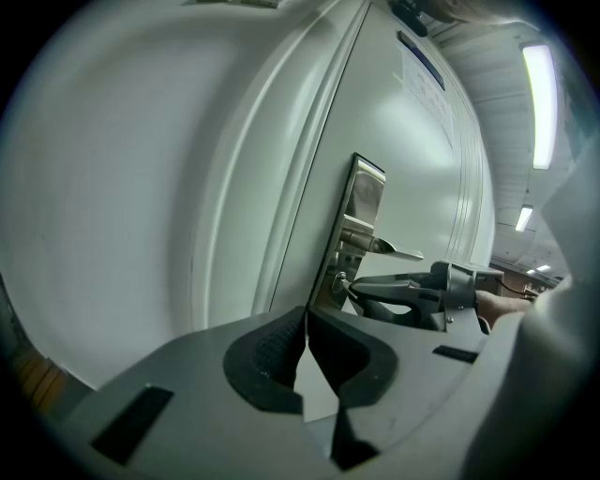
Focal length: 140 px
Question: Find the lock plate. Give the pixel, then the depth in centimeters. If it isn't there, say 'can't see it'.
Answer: (x=364, y=212), 20.9 centimeters

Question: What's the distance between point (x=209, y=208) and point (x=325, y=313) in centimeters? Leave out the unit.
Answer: 14.8

